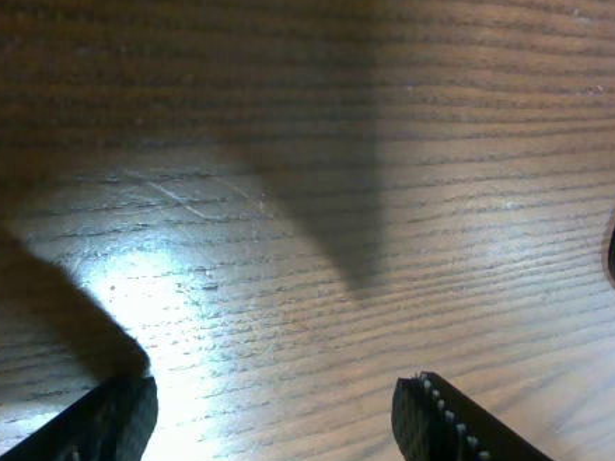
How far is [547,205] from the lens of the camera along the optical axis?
0.129 m

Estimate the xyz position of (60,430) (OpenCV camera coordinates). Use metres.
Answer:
(-0.037, 0.030, 0.065)

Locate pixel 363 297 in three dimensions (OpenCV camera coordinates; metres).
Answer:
(0.014, 0.017, 0.113)

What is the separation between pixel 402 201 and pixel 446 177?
12 mm

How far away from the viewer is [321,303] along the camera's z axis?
0.351 ft

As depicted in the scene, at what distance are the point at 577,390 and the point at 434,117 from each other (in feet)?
0.591

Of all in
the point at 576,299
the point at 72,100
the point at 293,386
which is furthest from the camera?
the point at 576,299

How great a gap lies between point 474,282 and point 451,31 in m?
0.071

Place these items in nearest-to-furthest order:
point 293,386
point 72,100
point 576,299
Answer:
point 72,100 < point 293,386 < point 576,299

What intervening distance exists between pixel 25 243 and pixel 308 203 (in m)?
0.051

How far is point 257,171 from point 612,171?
0.111 meters

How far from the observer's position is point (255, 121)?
77mm

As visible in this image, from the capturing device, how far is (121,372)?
9.0cm

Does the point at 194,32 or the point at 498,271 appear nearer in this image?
the point at 194,32

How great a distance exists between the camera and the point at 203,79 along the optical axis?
0.070m

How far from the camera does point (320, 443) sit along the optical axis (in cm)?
13.7

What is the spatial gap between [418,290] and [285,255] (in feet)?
0.145

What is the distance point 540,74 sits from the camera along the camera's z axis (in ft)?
0.339

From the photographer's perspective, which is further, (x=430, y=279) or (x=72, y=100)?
(x=430, y=279)

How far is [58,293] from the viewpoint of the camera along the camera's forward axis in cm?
7.5

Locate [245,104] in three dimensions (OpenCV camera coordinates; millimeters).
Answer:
(-10, -21, 75)

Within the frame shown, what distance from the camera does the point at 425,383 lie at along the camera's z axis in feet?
0.293

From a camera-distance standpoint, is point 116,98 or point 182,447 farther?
point 182,447
